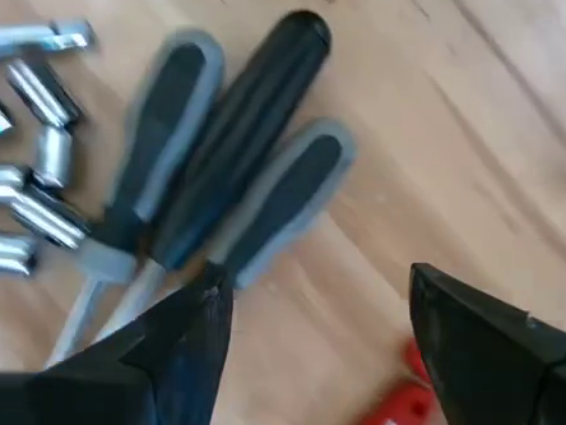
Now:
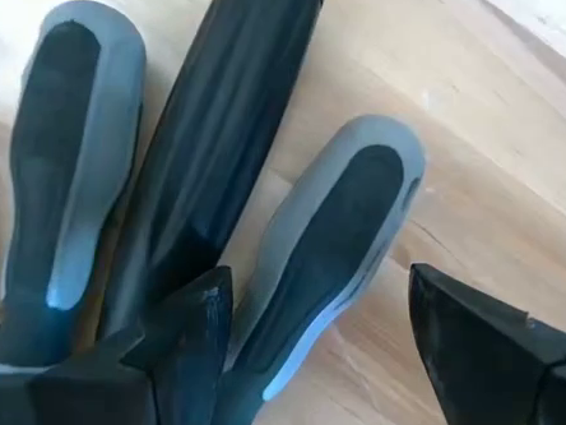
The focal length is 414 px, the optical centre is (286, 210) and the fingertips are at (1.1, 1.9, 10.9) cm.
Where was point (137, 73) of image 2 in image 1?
[217, 80]
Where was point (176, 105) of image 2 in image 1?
[226, 98]
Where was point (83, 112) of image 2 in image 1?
[186, 99]
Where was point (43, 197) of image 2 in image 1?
[150, 144]
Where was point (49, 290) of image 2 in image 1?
[138, 204]
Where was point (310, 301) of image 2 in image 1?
[274, 223]
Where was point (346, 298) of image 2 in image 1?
[296, 227]
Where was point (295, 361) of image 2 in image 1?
[260, 268]
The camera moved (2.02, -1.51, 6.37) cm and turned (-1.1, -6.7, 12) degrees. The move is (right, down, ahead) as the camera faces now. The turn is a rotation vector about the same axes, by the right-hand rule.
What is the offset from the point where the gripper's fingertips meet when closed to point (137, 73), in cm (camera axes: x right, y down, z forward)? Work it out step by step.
Same point in image 1: (217, 80)
Lens distortion: small
With the camera's turn undone = (217, 80) rotated by (1.1, 6.7, -12) degrees = (239, 85)
Parallax in x = 239 - 137 = 102 px
Pixels from centre = 239 - 286 = -47 px
Depth = (focal length * move right - pixels from centre * move ahead) / parallax = (414 * 2.02 - (-47) * 6.37) / 102 = (836.28 - (-299.39)) / 102 = 1135.67 / 102 = 11.1 cm
Right of the camera = (x - centre x) * depth / focal length = (137 - 286) * 11.1 / 414 = -4.0 cm
Down from the camera = (y - centre y) * depth / focal length = (73 - 210) * 11.1 / 414 = -3.7 cm
Offset = (right, down, depth) - fingertips = (-4.0, -3.7, 11.1) - (1.1, 1.9, 10.9) = (-5.1, -5.6, 0.2) cm
Is that point where the fingertips would close? no
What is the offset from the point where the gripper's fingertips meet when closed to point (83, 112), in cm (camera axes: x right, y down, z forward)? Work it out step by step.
Same point in image 1: (186, 99)
Lens distortion: small
With the camera's turn undone = (186, 99) rotated by (1.1, 6.7, -12) degrees = (214, 111)
Parallax in x = 214 - 83 = 131 px
Pixels from centre = 214 - 286 = -72 px
Depth = (focal length * move right - pixels from centre * move ahead) / parallax = (414 * 2.02 - (-72) * 6.37) / 131 = (836.28 - (-458.64)) / 131 = 1294.92 / 131 = 9.9 cm
Right of the camera = (x - centre x) * depth / focal length = (83 - 286) * 9.9 / 414 = -4.9 cm
Down from the camera = (y - centre y) * depth / focal length = (112 - 210) * 9.9 / 414 = -2.3 cm
Offset = (right, down, depth) - fingertips = (-4.9, -2.3, 9.9) - (1.1, 1.9, 10.9) = (-6.0, -4.2, -1.0) cm
Is that point where the fingertips would close? no
